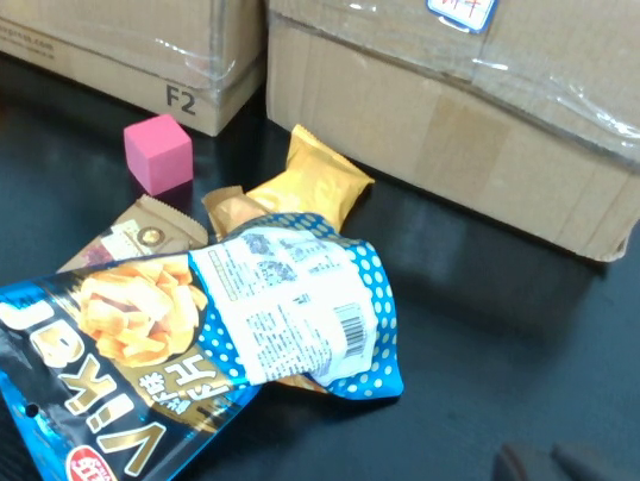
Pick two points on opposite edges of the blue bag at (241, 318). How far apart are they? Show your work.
Real size: about 23.1 cm
Edge pixels: (18, 428), (376, 253)
Size in pixels = sqrt((376 - 18)^2 + (428 - 253)^2) = 398 px
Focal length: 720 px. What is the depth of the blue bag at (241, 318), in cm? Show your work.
Depth = focal length * real size / size in pixels = 720 * 23.1 / 398 = 41.8 cm
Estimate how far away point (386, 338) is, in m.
0.439
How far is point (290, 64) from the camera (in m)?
0.536
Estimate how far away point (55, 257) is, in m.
0.493
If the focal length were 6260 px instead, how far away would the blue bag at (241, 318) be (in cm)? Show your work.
Depth = focal length * real size / size in pixels = 6260 * 23.1 / 398 = 363.3 cm
